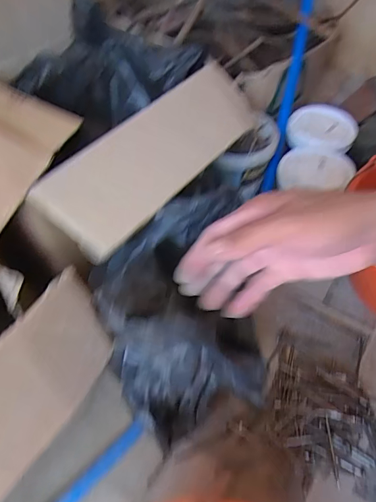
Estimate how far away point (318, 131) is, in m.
0.617
